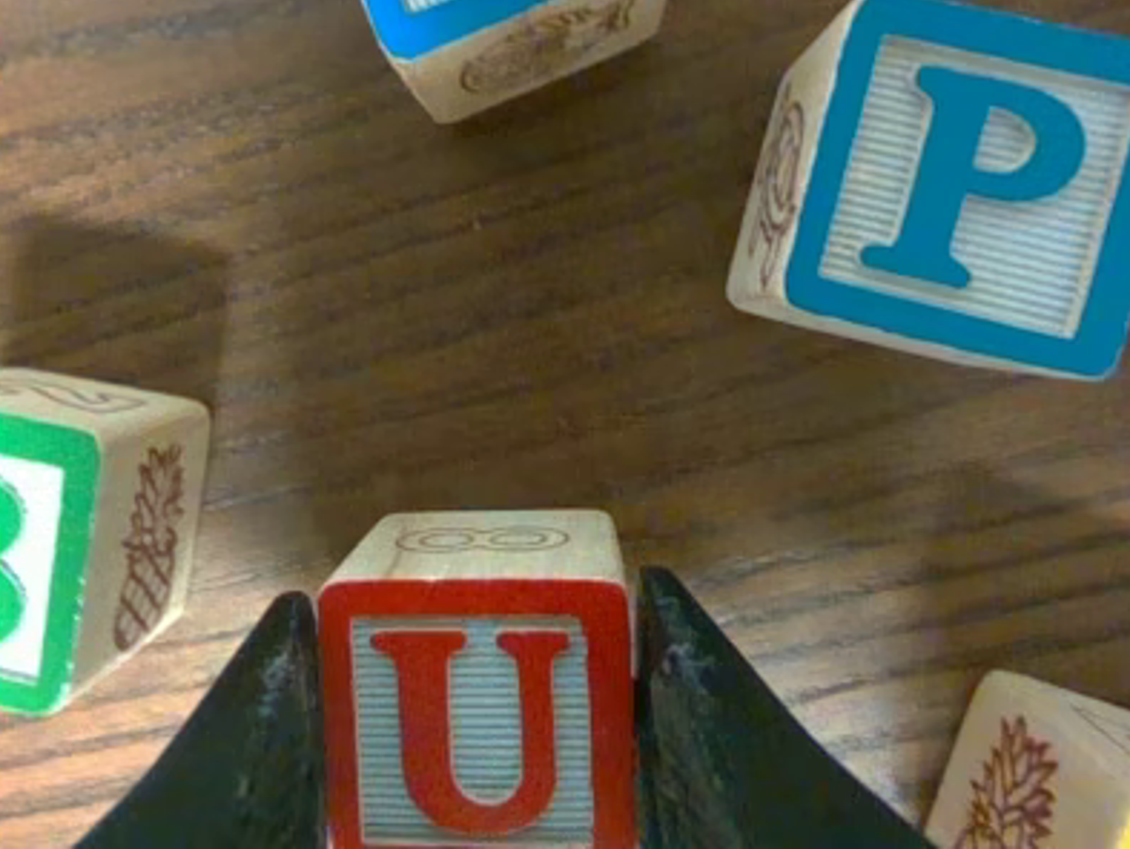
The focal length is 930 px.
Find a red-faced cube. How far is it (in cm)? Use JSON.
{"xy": [477, 638], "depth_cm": 8.4}
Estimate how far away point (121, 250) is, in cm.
12.5
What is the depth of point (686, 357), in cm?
11.6
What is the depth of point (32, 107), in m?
0.13
